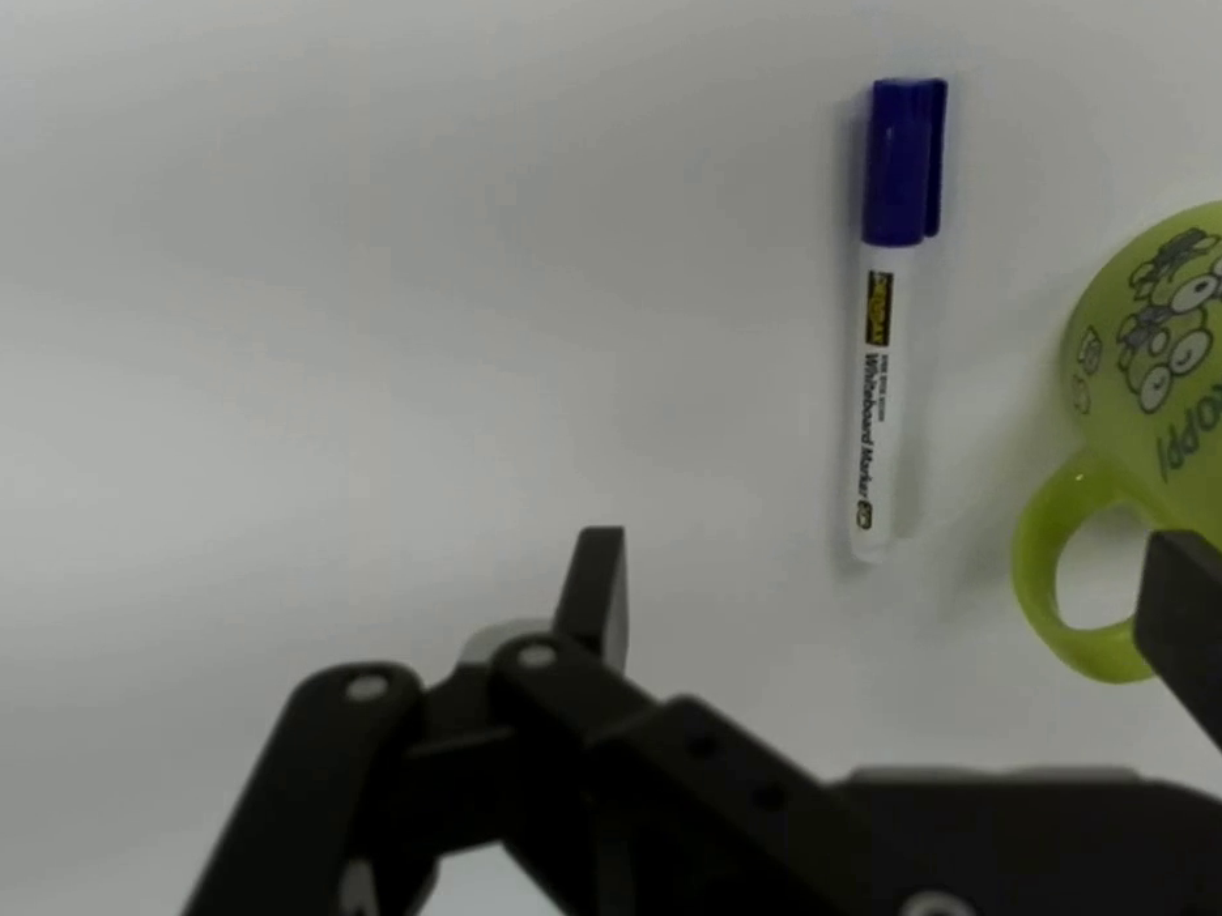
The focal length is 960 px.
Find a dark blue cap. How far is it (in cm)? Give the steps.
Pixel: (910, 101)
Edge pixels: (899, 246), (909, 80)
Apparent span = √((909 - 899)² + (246 - 80)²) = 166 px
Physical span ≈ 3.7 cm
Distance from the camera = focal length × physical span / apparent span = 960 × 3.7 / 166 = 21.4 cm
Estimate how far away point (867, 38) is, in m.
0.227
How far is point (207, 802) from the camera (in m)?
0.334
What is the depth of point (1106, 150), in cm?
24.0
